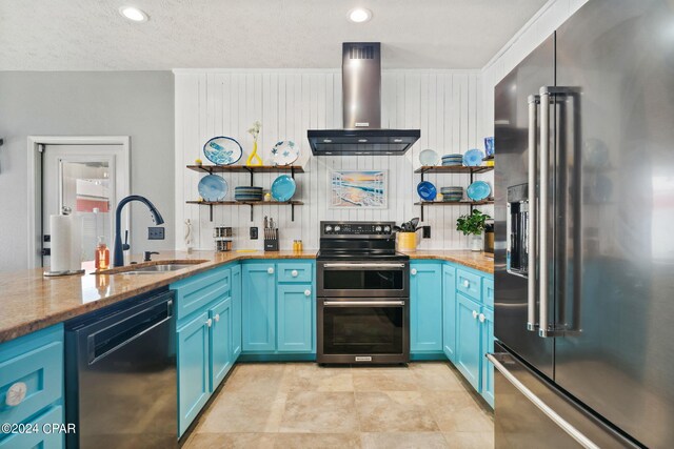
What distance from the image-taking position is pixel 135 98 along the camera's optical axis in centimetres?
327

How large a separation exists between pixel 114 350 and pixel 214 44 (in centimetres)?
258

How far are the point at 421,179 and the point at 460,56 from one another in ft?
3.82

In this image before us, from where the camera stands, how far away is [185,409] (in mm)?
1675

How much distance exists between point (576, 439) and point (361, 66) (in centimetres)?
277

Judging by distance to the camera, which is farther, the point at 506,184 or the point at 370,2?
the point at 370,2

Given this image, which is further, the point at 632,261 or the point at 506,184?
the point at 506,184

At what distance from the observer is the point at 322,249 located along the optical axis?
10.1 feet

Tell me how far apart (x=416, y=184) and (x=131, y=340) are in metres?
2.75

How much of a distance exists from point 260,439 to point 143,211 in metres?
2.50

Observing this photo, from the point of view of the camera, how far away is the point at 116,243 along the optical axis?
189cm

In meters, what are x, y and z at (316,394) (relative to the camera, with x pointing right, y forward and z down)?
(-0.14, 2.23, 1.16)

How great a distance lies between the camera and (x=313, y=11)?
7.61ft

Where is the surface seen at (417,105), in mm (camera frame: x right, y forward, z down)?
(815, 3312, -1204)

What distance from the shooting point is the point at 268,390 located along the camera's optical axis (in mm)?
2301

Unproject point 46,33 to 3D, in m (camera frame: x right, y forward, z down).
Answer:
(-2.32, 2.62, -1.53)

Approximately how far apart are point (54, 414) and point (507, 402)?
57.7 inches

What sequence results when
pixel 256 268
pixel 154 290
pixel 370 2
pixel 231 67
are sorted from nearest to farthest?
pixel 154 290 < pixel 370 2 < pixel 256 268 < pixel 231 67

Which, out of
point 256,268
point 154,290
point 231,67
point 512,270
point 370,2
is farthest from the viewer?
point 231,67

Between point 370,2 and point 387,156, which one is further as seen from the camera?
point 387,156

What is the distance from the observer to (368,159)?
329cm

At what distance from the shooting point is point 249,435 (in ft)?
5.94

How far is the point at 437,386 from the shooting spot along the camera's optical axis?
2348mm
